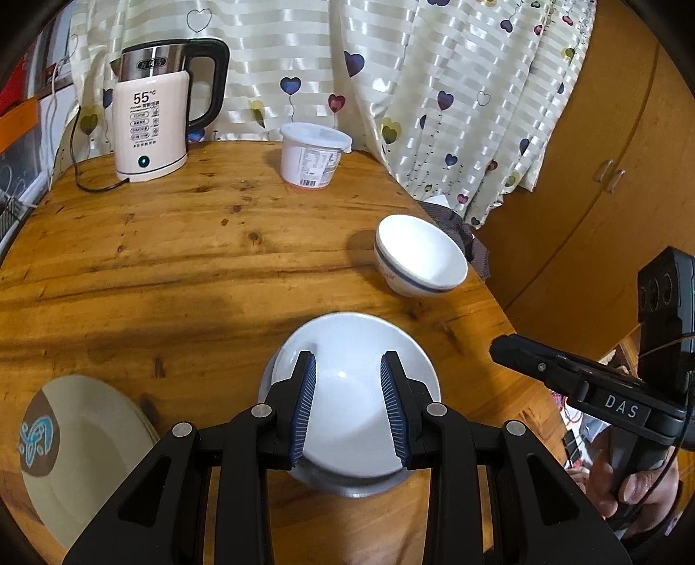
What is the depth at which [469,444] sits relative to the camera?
2.40 inches

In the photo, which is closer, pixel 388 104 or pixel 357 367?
pixel 357 367

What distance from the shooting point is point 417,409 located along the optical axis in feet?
0.262

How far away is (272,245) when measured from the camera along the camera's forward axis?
30.5cm

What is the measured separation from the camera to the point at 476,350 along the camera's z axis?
290mm

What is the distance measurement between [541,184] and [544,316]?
0.490 m

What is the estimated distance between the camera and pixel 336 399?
0.189 m

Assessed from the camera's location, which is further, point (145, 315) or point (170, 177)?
point (170, 177)

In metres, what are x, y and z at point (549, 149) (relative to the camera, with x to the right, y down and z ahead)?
(0.734, -0.511, 0.645)

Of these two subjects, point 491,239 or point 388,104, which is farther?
point 491,239

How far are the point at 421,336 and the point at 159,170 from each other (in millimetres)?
467

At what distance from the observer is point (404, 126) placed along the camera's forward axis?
0.596 m

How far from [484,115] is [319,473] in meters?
0.959

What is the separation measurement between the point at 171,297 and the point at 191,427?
20.0 cm

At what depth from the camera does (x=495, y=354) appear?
15.4 centimetres

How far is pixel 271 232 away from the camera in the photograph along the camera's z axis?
320 mm

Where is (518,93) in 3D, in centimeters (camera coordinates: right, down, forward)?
(54.6, -62.3, 52.9)

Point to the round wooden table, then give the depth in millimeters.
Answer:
(173, 270), 241 millimeters
